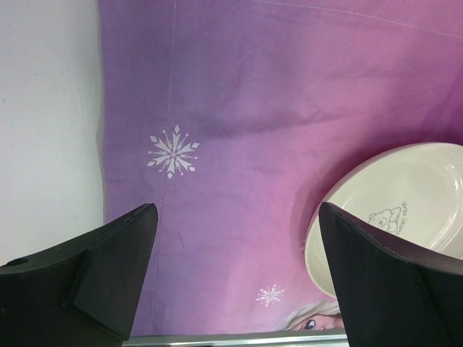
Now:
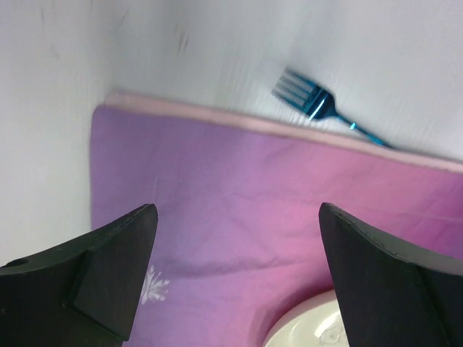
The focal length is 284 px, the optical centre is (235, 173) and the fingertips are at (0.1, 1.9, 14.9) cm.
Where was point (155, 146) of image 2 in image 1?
out of view
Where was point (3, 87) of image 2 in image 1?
out of view
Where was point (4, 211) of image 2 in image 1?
out of view
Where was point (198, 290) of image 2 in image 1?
[232, 156]
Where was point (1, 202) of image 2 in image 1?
out of view
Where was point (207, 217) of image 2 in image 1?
[238, 51]
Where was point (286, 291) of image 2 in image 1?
[330, 160]
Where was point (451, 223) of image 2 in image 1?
out of view
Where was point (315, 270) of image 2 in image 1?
[362, 128]
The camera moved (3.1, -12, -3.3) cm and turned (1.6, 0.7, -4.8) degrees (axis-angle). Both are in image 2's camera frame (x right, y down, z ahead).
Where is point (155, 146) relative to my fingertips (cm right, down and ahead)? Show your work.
Match in image 1: out of view, so can't triangulate
Depth ≈ 20.8 cm
Right of the camera = (x − centre x) × depth / focal length = (155 − 235) × 20.8 / 284 = -5.9 cm
Down from the camera = (y − centre y) × depth / focal length = (146 − 173) × 20.8 / 284 = -2.0 cm
Offset = (right, down, depth) − fingertips = (-5.9, -2.0, 20.8) − (0.1, 1.9, 14.9) = (-6.0, -3.9, 5.9) cm
Between the fingers? no
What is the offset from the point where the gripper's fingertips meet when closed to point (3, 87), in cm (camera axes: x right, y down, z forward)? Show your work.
Match in image 1: out of view, so can't triangulate
Depth ≈ 18.1 cm
Right of the camera ≈ -15.0 cm
Down from the camera ≈ -5.6 cm
Offset = (right, down, depth) − fingertips = (-15.0, -5.6, 18.1) − (0.1, 1.9, 14.9) = (-15.1, -7.5, 3.2) cm
Between the fingers? no
